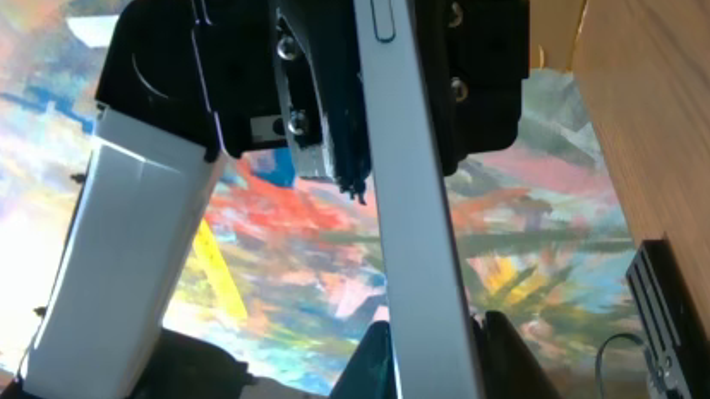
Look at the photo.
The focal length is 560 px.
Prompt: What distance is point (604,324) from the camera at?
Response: Approx. 137.7 centimeters

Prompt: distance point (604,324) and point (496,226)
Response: Approx. 51.5 centimeters

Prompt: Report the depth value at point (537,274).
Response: Approx. 123.1 centimeters

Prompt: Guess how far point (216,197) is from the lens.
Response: Approx. 109.3 centimeters

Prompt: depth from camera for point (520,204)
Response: Approx. 104.9 centimeters

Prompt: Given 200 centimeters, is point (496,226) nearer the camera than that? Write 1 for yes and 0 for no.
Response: 1

